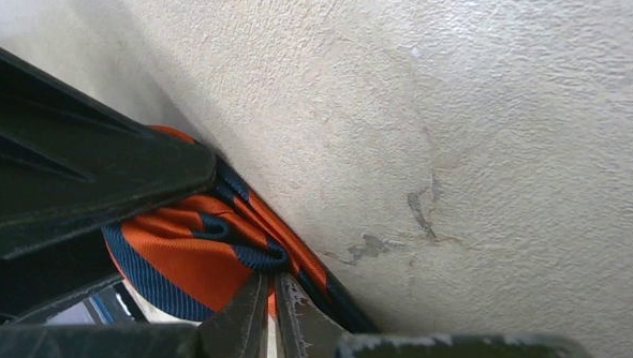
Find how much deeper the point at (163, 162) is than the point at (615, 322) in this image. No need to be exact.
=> ~2 inches
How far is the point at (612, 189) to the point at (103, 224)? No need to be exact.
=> ~5 inches
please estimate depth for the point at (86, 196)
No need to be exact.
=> ~5 inches
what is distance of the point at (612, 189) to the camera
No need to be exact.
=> ~3 inches
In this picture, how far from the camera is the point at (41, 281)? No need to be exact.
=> ~6 inches
